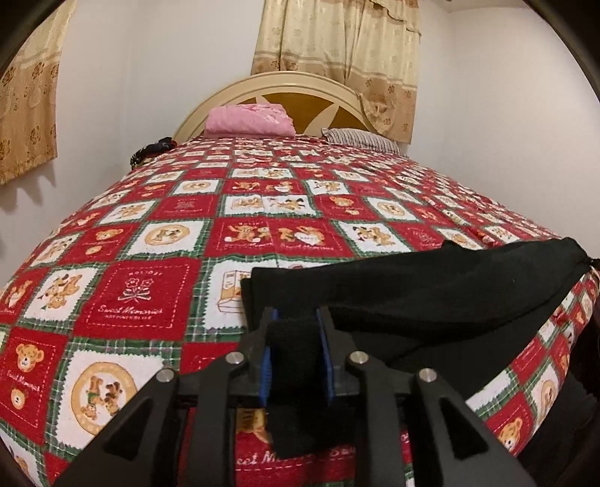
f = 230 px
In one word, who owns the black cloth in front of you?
Unknown
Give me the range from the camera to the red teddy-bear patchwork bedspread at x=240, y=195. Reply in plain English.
It's about 35.6 centimetres away.
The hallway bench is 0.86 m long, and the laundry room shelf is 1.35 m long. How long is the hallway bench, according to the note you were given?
0.86 m
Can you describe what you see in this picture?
Your gripper is holding a piece of black cloth over a large bed with a patterned cover, with pillows, a curved headboard and patterned curtains in the background.
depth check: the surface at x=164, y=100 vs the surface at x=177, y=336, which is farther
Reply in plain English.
The surface at x=164, y=100.
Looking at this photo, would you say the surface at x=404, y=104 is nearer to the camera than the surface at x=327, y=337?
No
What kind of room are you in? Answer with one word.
Bedroom
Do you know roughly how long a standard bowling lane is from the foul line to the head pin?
A standard bowling lane is about 18.3 metres (60 feet) from the foul line to the head pin.
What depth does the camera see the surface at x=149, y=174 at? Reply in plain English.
The surface at x=149, y=174 sits about 46.6 centimetres away.
